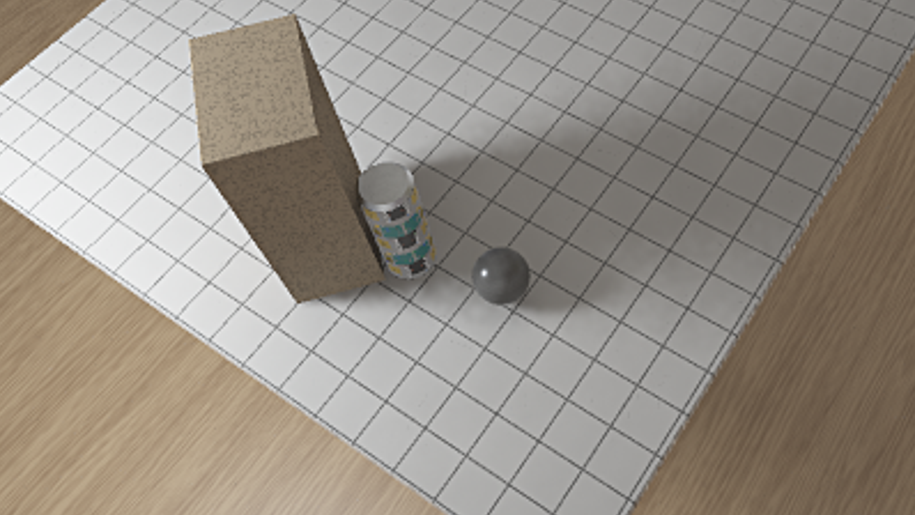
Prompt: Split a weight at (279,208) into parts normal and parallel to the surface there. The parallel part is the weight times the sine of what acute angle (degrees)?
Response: 90

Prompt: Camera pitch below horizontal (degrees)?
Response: 59

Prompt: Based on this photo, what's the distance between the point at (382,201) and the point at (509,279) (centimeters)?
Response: 13.9

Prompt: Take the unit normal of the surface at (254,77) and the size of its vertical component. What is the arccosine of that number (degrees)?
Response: 0

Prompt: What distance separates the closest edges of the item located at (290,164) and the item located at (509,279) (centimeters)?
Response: 9.3

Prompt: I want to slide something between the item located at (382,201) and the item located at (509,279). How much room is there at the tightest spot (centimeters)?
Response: 4.8

